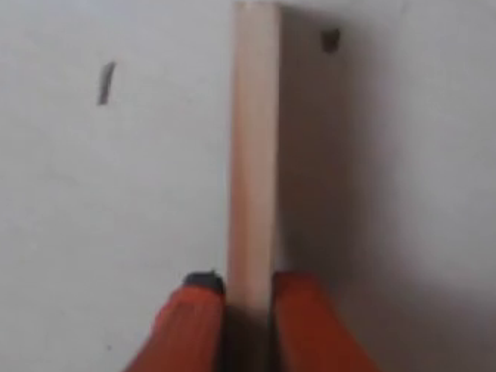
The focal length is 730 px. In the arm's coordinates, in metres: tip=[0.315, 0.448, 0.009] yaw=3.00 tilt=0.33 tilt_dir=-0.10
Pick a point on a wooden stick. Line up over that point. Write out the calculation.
Wooden stick: pixel (256, 148)
Where the gripper would land: (250, 327)
Error right in the image ≈ 0.002 m
Error up in the image ≈ 0.035 m
Image right, in the arm's axes = (cos(yaw), sin(yaw)) = (cos(3.00), sin(3.00)) = (-0.990, 0.141)
Image up, in the arm's axes = (-sin(yaw), cos(yaw)) = (-0.141, -0.990)
Move = error right * image right + error up * image up = 0.002 * (-0.990, 0.141) + 0.035 * (-0.141, -0.990) = (-0.007, -0.034) m
Goal = tip + move = (0.315, 0.448) + (-0.007, -0.034) = (0.308, 0.414) m
Distance to move = sqrt((-0.007)^2 + (-0.034)^2) = 0.035 m
Lined up to begin with (within 0.02 m)? 0.035 >= 0.02, so no
